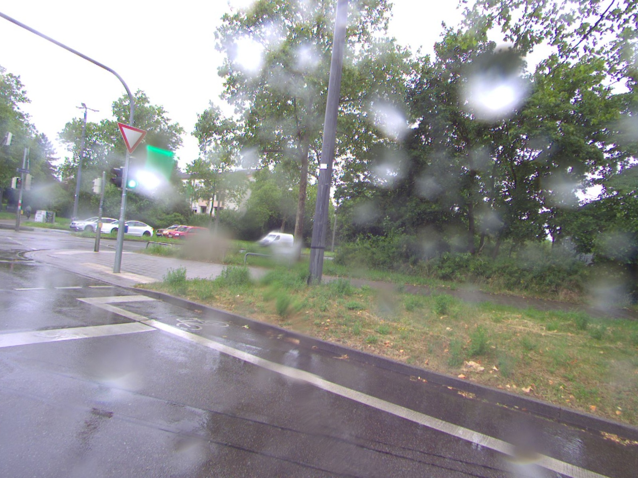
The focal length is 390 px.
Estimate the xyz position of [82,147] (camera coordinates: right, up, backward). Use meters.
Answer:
(-21.77, 8.06, -37.34)

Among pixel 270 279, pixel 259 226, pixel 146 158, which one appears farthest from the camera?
pixel 259 226

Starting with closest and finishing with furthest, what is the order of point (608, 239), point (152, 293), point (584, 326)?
point (584, 326) < point (152, 293) < point (608, 239)

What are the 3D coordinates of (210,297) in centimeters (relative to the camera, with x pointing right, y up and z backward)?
(-227, -118, -829)

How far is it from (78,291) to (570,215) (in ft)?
50.1

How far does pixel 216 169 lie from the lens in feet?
169

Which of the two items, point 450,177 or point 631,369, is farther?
point 450,177

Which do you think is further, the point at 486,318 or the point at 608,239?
the point at 608,239

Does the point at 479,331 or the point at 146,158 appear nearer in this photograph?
the point at 479,331

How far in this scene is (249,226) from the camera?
7563 cm

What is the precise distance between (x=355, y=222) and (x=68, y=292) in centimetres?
2360

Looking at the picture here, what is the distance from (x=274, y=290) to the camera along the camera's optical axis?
8677mm

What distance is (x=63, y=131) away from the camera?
39699mm

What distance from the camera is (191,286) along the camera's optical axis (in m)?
9.13

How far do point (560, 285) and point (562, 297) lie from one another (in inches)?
18.3

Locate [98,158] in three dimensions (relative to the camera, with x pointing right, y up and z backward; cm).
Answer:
(-2263, 792, -4160)

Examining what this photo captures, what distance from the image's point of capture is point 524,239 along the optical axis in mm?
16096

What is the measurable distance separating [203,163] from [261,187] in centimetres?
1760

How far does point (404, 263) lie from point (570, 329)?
35.4 ft

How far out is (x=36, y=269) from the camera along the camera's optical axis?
10367 mm

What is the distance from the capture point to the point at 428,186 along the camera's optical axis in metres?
16.7

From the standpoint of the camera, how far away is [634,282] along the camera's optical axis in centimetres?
1283

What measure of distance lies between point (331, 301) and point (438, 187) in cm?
1008
